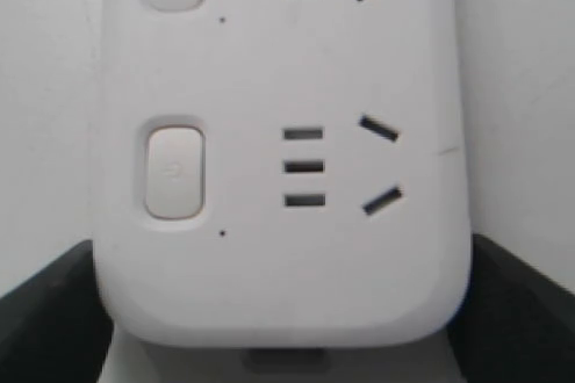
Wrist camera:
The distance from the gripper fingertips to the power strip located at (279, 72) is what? 50 mm
